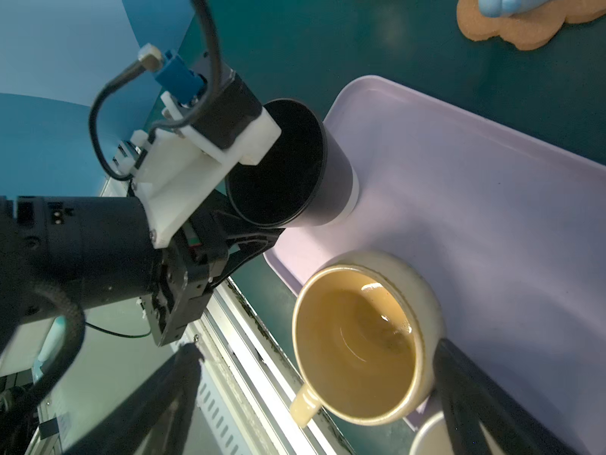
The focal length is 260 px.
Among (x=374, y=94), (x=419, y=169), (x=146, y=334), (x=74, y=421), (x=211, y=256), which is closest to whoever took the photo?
(x=211, y=256)

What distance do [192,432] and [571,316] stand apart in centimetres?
41.7

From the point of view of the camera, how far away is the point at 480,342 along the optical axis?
0.197 metres

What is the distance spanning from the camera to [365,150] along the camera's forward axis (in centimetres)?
25.9

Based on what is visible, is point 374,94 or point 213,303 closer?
point 374,94

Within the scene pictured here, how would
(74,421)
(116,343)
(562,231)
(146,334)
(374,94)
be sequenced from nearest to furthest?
(562,231), (374,94), (146,334), (116,343), (74,421)

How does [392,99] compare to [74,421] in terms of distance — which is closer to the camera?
[392,99]

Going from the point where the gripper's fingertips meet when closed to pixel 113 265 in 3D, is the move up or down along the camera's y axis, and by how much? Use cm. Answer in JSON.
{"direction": "up", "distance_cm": 2.7}

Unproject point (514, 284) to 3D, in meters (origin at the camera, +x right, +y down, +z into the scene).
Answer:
(0.159, 0.039, 0.189)

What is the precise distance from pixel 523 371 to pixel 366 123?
0.232m

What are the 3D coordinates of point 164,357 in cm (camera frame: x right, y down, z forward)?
(-20.5, 17.9, 39.9)

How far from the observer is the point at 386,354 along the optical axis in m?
0.215

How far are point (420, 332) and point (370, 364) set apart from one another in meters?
0.078

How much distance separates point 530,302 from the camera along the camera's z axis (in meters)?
0.183

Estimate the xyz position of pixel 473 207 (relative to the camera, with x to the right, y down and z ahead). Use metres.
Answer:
(0.142, -0.016, 0.206)

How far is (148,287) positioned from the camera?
147mm

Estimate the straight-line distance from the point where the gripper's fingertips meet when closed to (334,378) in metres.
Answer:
0.103

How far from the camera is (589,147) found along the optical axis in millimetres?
172

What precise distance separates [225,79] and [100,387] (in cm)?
58.8

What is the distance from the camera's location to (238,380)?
1.058 feet

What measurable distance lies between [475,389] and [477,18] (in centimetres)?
27.9

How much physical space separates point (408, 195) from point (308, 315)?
13.6 cm

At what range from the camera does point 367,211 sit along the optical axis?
0.832 feet

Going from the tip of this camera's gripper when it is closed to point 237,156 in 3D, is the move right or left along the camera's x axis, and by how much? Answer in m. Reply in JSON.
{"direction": "left", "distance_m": 0.036}

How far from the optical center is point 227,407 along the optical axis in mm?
325

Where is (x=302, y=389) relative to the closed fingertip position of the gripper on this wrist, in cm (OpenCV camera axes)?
(-0.2, 6.4, 9.3)

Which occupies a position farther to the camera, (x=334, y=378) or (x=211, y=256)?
(x=334, y=378)
